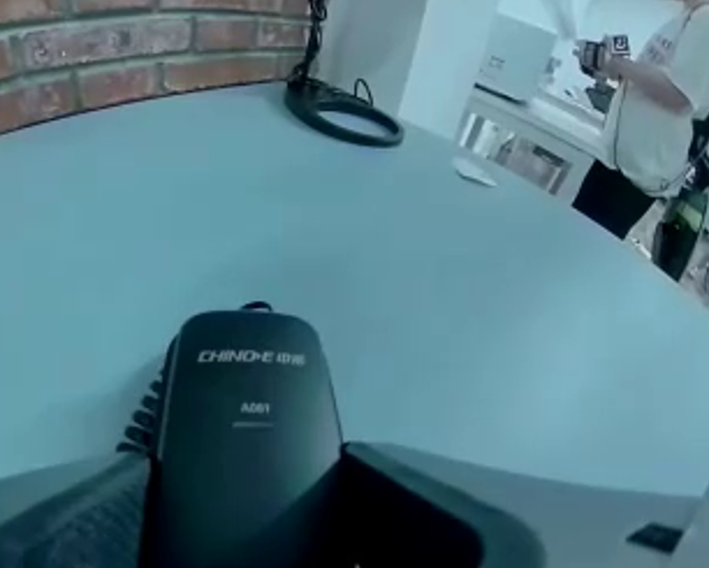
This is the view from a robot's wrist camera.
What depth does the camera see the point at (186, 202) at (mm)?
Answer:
About 243 millimetres from the camera.
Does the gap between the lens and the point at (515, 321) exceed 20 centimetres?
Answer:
Yes
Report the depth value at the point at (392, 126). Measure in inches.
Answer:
Close to 19.3 inches.
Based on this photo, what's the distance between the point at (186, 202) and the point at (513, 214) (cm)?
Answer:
34.4 centimetres
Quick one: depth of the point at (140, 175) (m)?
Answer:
The depth is 0.253 metres.
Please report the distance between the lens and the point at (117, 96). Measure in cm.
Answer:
34.2 centimetres, roughly.
